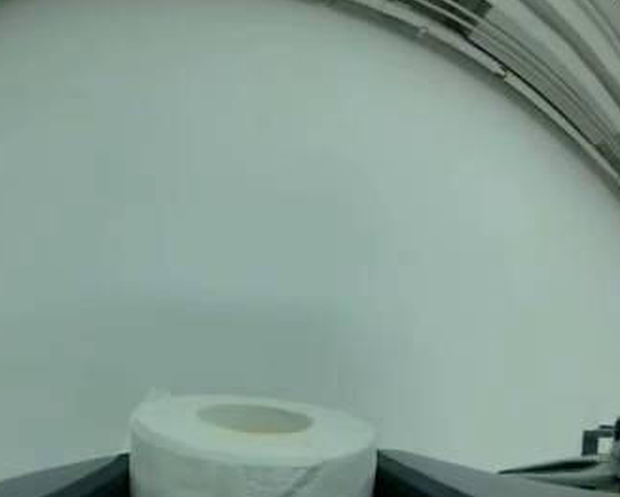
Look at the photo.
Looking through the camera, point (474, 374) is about 20.5 in away.
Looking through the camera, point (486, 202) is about 30.7 in away.
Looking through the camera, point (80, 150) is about 16.6 in away.
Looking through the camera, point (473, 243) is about 26.5 in away.
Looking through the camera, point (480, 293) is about 24.3 in away.
